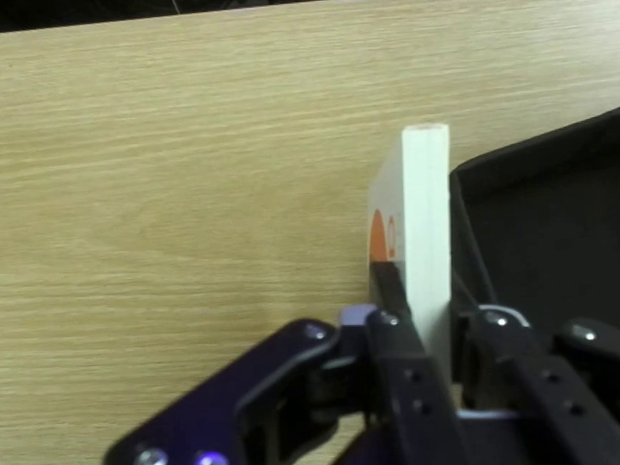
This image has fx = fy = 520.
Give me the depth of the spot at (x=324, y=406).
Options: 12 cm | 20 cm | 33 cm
12 cm
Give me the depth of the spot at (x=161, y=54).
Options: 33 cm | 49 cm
33 cm
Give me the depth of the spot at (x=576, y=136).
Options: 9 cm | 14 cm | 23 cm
23 cm
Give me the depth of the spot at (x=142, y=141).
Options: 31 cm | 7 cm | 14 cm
31 cm
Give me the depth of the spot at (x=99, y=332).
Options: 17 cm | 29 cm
29 cm
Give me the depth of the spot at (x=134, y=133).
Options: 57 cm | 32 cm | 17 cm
32 cm
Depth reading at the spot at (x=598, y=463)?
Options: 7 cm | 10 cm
7 cm
